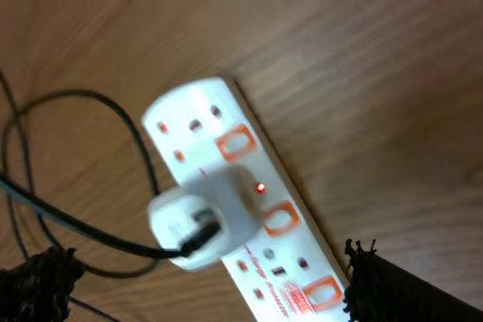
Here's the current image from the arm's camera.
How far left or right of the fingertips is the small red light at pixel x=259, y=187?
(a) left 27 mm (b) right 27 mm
b

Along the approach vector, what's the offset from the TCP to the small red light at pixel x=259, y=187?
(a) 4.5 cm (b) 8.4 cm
b

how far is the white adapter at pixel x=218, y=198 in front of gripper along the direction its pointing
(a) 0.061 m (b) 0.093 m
a

